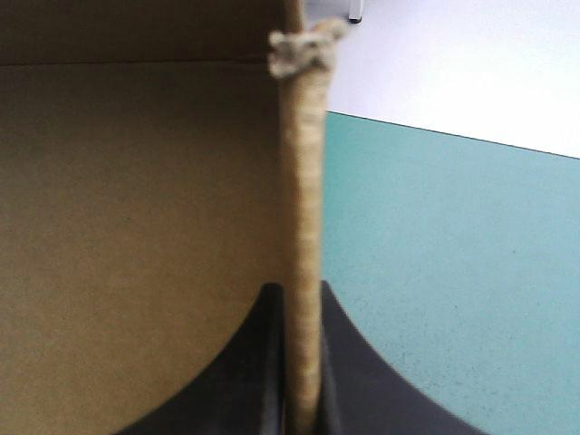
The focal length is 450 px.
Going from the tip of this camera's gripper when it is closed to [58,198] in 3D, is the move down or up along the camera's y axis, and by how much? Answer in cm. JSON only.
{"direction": "up", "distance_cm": 3.1}

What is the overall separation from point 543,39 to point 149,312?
0.657 metres

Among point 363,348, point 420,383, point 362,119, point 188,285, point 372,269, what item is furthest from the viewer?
point 362,119

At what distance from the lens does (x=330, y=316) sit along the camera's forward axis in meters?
0.098

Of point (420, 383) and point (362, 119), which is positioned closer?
point (420, 383)

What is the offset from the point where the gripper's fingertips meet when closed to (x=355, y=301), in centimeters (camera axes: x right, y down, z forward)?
(6.5, 7.3, 32.5)

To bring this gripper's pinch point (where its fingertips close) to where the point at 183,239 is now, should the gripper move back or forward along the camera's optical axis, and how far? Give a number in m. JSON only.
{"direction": "forward", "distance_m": 0.065}

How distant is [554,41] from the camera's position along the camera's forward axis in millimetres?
622

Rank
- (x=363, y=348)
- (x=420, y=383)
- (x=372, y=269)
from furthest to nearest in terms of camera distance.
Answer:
(x=372, y=269) > (x=420, y=383) > (x=363, y=348)

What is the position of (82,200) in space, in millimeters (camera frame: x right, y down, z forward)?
(-90, 2, 196)

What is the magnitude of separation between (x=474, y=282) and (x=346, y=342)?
1.321 ft

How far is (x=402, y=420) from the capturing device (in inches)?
2.44

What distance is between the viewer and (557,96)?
565mm

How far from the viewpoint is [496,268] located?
0.453 meters

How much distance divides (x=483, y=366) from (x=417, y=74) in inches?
14.83

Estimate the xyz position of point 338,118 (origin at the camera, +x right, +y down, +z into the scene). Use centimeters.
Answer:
(6.4, -10.2, 58.3)

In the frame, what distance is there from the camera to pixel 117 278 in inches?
7.44

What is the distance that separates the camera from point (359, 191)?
518mm

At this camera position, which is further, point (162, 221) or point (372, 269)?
point (372, 269)

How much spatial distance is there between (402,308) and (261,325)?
37.4cm

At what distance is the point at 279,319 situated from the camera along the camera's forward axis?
0.317 ft

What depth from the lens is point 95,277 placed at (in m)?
0.190

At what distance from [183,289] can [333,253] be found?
30.7 centimetres

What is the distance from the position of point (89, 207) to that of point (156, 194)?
0.030 metres

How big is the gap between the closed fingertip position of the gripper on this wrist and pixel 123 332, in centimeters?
9.7

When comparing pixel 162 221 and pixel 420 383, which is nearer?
pixel 162 221

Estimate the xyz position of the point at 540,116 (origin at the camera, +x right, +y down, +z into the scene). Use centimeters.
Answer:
(30.6, -9.7, 55.1)
